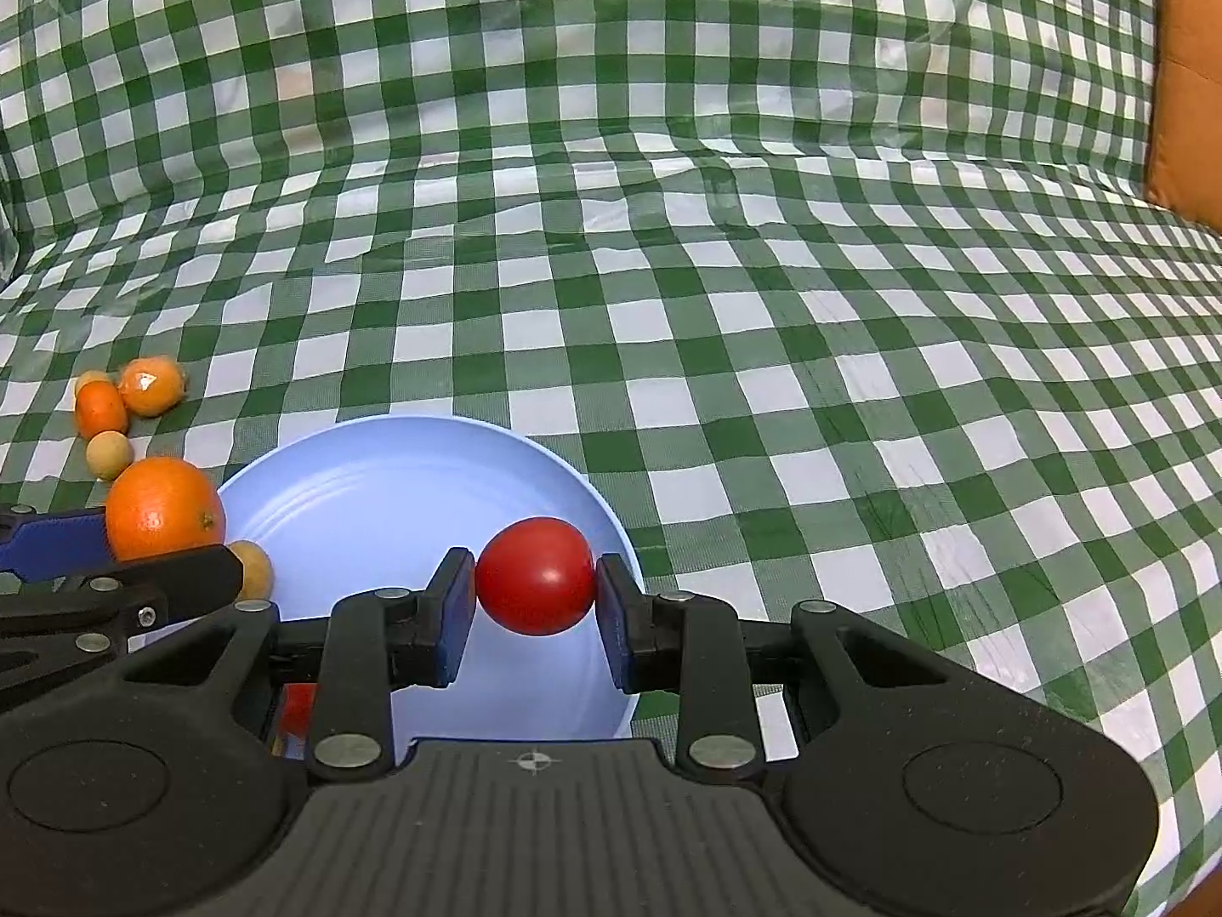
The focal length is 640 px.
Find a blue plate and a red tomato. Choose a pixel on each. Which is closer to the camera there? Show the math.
Blue plate: pixel (389, 477), depth ≈ 28.3 cm
Red tomato: pixel (536, 575), depth ≈ 13.6 cm
Comparison: 13.6 < 28.3
Answer: red tomato
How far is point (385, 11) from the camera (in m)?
0.45
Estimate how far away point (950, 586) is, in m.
0.23
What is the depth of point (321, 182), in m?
0.49
